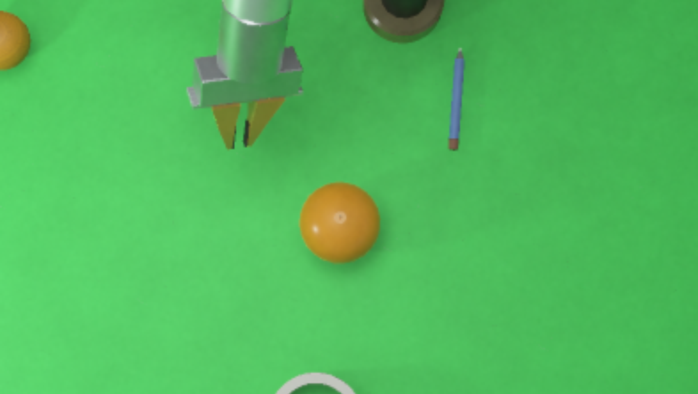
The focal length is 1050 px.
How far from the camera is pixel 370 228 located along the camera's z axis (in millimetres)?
1058

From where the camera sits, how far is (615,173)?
3.729 ft

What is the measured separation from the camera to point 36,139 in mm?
1132

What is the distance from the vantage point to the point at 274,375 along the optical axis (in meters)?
1.098

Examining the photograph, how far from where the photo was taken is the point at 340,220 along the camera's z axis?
3.432 feet

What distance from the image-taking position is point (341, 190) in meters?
1.060
